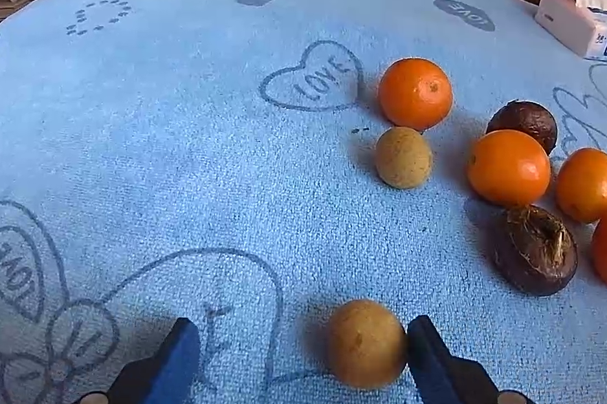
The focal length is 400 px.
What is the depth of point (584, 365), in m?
0.125
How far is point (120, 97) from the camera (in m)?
0.196
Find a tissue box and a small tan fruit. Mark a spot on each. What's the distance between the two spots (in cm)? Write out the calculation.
Tissue box: at (596, 34), depth ≈ 31.1 cm
Small tan fruit: at (402, 150), depth ≈ 16.3 cm
Offset in the image plane ≈ 33.0 cm
Depth offset = 31.1 - 16.3 = 14.8 cm
Total distance = sqrt(offset in the image plane^2 + depth offset^2) = sqrt(33.0^2 + 14.8^2) = 36.2 cm
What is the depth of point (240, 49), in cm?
23.8
